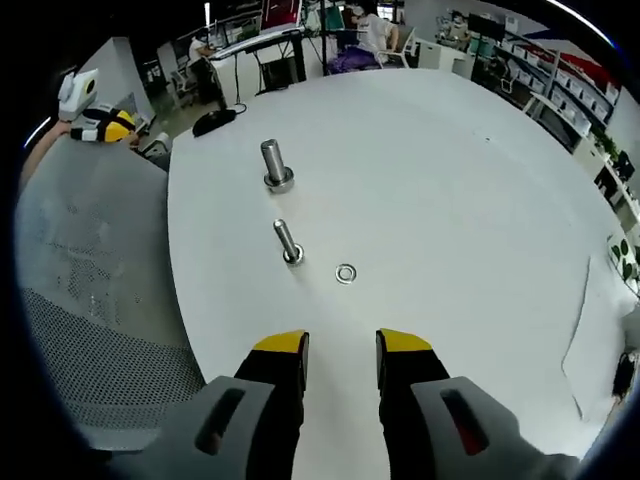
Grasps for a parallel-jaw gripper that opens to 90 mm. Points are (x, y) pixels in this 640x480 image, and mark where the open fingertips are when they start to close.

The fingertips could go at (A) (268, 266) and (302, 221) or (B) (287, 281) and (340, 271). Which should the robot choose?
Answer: A

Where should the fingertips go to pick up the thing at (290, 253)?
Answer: [[270, 249], [303, 234]]

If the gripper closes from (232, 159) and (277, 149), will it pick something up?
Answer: No

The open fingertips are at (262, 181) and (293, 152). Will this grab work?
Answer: Yes

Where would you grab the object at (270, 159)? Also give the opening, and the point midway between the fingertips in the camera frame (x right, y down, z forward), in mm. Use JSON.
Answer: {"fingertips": [[261, 179], [289, 152]], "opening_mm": 52, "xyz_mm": [-66, -84, 225]}

